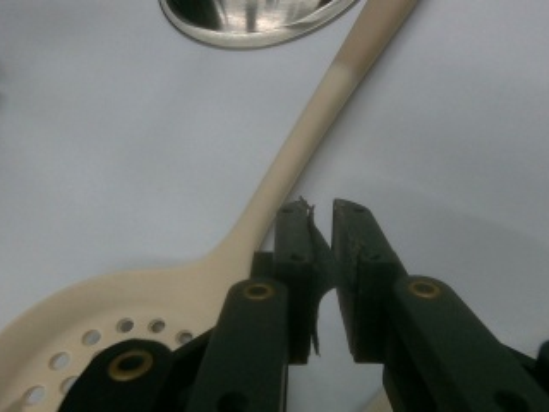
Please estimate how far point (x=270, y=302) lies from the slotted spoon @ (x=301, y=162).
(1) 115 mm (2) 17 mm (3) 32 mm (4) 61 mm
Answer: (1) 115 mm
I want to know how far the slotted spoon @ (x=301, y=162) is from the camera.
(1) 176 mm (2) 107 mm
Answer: (1) 176 mm
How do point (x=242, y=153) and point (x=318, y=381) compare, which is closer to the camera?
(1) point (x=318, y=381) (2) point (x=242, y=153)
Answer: (1) point (x=318, y=381)
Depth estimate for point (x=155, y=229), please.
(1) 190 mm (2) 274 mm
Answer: (1) 190 mm
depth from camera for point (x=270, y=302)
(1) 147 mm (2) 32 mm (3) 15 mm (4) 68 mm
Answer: (4) 68 mm
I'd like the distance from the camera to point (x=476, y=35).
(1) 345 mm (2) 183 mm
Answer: (2) 183 mm
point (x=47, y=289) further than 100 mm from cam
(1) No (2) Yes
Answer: (2) Yes
